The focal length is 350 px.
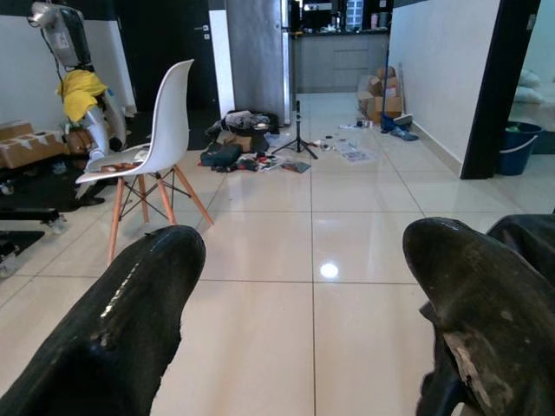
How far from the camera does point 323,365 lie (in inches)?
38.84

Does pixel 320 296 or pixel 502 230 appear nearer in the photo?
pixel 502 230

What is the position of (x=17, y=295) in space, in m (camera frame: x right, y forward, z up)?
(-0.966, 1.297, -0.339)

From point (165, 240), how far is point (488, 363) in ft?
0.245

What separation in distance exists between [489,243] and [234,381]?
1019 mm

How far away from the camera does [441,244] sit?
3.35 inches

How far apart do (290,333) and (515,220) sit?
0.899 metres

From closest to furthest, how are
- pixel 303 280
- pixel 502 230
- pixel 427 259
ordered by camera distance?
pixel 427 259
pixel 502 230
pixel 303 280

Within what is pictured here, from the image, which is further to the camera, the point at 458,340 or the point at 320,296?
the point at 320,296

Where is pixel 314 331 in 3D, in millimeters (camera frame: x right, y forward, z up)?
(112, 1088, -394)

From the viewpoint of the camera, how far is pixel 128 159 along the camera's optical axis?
1.327m

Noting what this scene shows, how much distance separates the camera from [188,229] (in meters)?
0.101

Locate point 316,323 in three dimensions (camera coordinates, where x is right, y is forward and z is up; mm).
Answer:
(123, 1114, -379)

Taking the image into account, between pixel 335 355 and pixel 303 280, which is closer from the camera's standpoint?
pixel 335 355

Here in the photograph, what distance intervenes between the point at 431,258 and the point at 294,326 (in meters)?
1.086

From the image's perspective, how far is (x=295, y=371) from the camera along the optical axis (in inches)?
38.43

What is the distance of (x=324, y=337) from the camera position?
1.066m

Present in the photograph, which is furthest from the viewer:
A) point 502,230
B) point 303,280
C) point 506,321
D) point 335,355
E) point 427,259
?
point 303,280

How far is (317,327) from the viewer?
110.4 cm

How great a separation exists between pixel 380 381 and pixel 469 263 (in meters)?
1.002

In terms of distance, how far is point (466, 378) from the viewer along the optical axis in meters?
0.080

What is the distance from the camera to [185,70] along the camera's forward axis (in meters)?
1.290

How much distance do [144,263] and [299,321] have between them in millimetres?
1120
